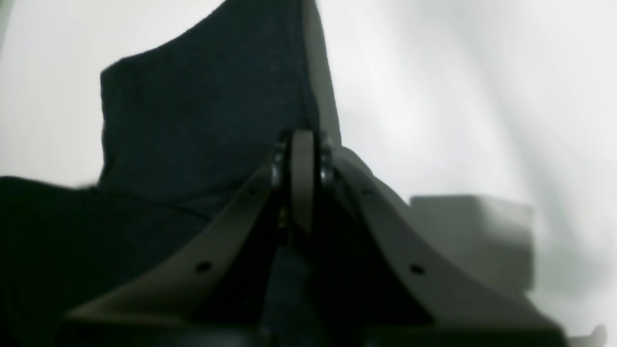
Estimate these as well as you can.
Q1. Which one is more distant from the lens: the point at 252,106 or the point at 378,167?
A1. The point at 252,106.

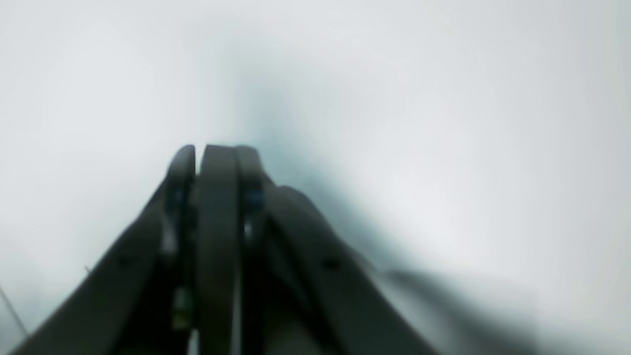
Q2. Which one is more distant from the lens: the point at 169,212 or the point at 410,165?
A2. The point at 410,165.

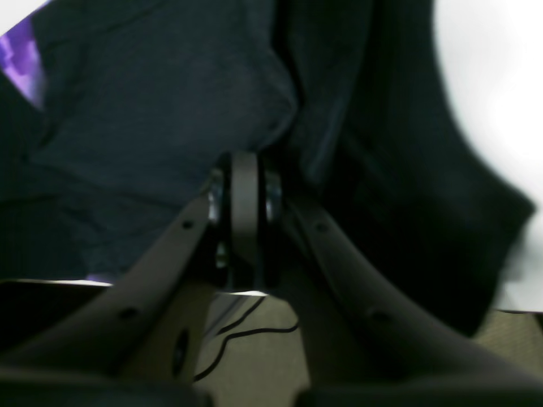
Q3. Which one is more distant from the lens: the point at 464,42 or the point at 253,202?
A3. The point at 464,42.

